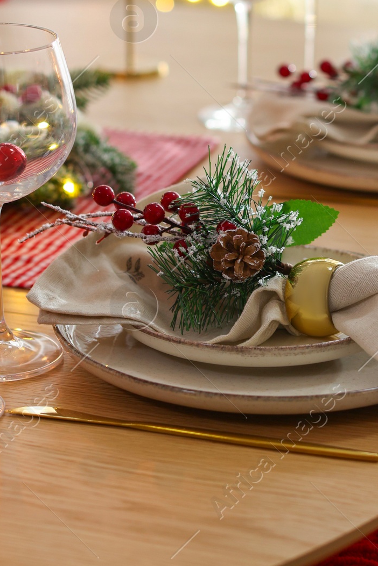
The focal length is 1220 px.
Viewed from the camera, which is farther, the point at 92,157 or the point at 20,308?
the point at 92,157

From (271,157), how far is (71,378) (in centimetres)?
46

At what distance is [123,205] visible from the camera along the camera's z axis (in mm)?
871

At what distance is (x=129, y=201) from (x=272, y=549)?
0.31 metres

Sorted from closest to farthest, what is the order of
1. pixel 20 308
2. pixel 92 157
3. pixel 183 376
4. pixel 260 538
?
pixel 260 538
pixel 183 376
pixel 20 308
pixel 92 157

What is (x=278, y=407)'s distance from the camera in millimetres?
760

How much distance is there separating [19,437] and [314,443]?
0.59 feet

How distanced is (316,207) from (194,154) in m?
0.43

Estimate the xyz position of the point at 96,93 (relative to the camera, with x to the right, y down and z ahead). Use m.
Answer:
(-0.12, -0.24, 1.51)

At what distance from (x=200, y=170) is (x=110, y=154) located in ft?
0.35

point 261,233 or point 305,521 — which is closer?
point 305,521

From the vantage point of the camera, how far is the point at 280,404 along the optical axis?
2.49 ft

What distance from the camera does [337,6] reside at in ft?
12.2

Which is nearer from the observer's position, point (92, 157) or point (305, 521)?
point (305, 521)

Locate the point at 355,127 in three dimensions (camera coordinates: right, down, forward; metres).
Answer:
(0.17, -0.16, 1.25)

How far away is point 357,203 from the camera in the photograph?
3.83ft

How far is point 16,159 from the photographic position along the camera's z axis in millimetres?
801

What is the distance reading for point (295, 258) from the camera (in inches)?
35.0

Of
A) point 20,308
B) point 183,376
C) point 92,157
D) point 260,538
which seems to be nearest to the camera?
point 260,538

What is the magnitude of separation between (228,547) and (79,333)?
249 mm

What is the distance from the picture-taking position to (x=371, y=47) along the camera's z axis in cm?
124

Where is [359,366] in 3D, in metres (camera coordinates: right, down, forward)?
(0.11, 0.06, 0.81)

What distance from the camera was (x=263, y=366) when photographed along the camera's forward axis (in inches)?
31.5
